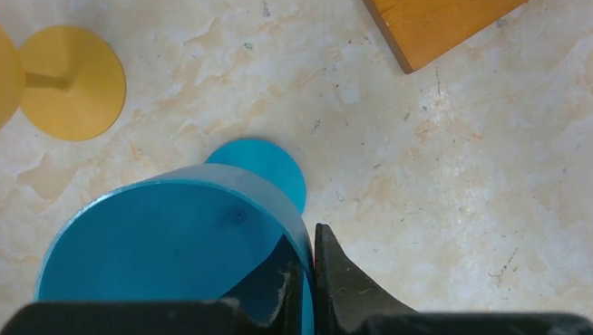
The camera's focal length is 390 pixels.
The estimated depth of the spot at (181, 291) from the camera is 153 mm.
Straight-line distance, the spot at (83, 28) to the spot at (127, 140): 77 mm.
The spot at (118, 215) and the spot at (127, 140) differ in depth, and the closer of them is the spot at (118, 215).
A string stretched from the spot at (118, 215) to the spot at (181, 291) would measure 45 mm.
The distance separating the spot at (312, 272) and the spot at (159, 153) is roughly 199 mm.
The spot at (129, 148) sits 272 mm from the camera.
From the viewpoint of this photo, the spot at (83, 28) is 262 mm away.
From the camera's viewpoint, the farther of the spot at (159, 153) and the spot at (312, 272) is the spot at (159, 153).
